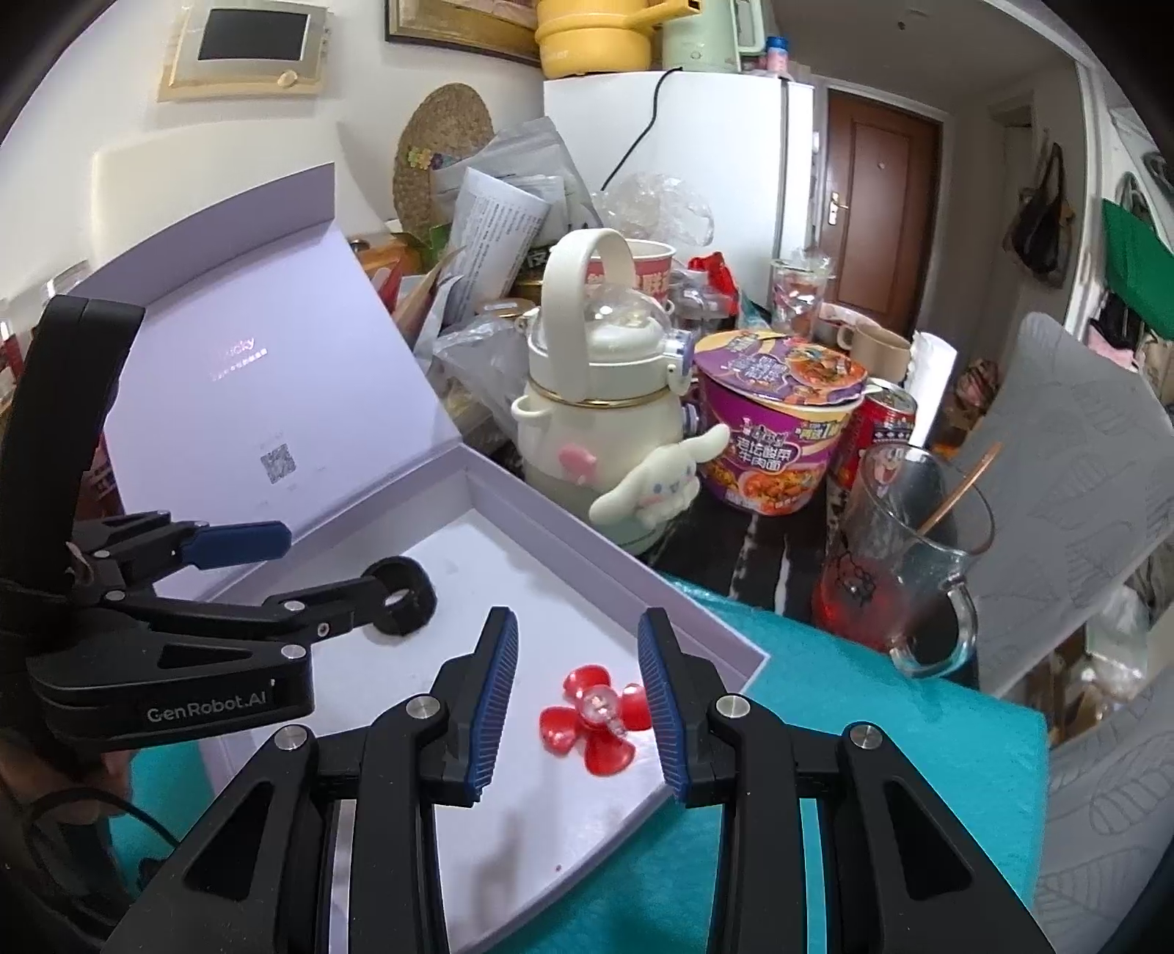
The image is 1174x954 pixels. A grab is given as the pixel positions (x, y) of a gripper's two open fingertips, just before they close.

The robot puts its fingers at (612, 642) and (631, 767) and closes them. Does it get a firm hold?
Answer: No

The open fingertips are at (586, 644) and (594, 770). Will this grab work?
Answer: Yes

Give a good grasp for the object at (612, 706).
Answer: [[520, 693], [665, 737]]

